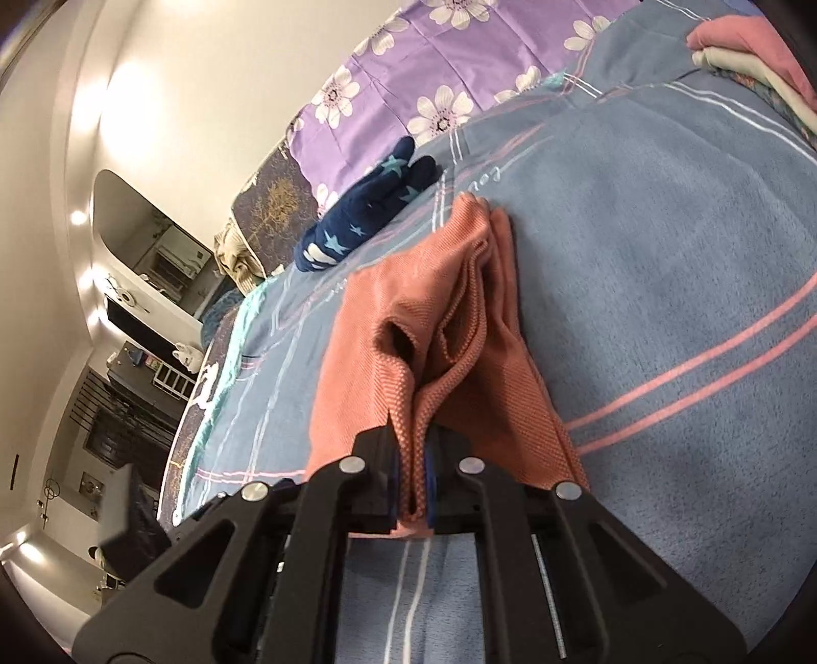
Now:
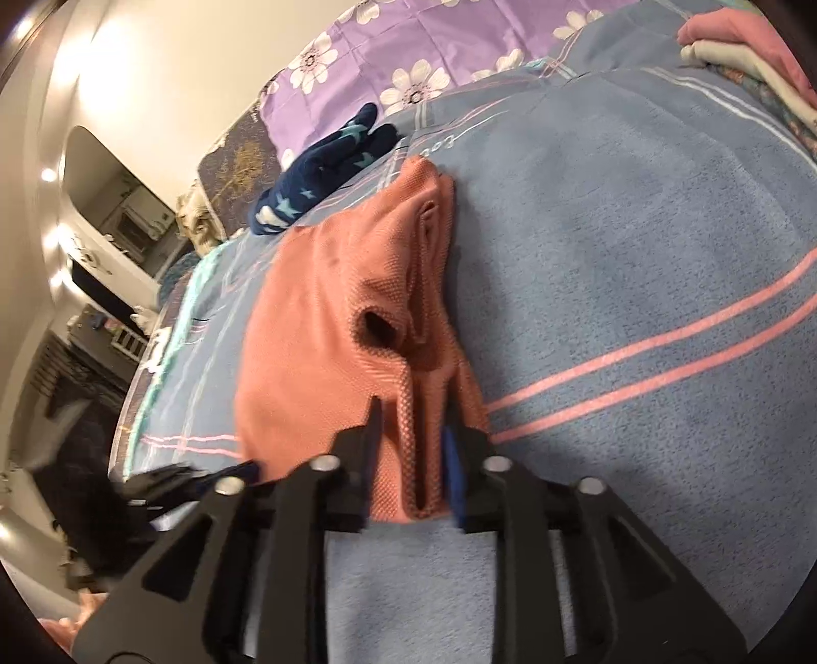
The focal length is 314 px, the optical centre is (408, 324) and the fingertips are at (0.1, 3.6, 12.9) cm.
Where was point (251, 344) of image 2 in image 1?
[320, 383]
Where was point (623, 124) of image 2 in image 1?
[659, 149]
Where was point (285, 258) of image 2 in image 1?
[349, 299]
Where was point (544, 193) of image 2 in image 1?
[600, 226]
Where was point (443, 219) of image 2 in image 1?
[505, 255]
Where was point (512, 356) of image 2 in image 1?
[594, 378]
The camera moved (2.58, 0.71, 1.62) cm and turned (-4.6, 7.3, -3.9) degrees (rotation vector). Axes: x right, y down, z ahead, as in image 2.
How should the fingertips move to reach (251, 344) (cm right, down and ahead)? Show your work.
Same point in image 1: (320, 383)
Lens distortion: too large to triangulate
Depth by eye ≈ 22.8 cm
Right of the camera ≈ -12.5 cm
Down from the camera ≈ 1.6 cm
From the fingertips = (right, down, depth) − fingertips = (-12.5, 1.6, 22.8) − (0.1, 3.6, 12.9) = (-12.6, -2.0, 9.9) cm
Between the fingers? no
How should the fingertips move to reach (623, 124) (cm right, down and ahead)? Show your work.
Same point in image 1: (659, 149)
Lens distortion: too large to triangulate
Depth by eye ≈ 13.1 cm
Right of the camera ≈ 13.4 cm
Down from the camera ≈ -12.5 cm
From the fingertips = (right, down, depth) − fingertips = (13.4, -12.5, 13.1) − (0.1, 3.6, 12.9) = (13.3, -16.1, 0.2) cm
Between the fingers? no
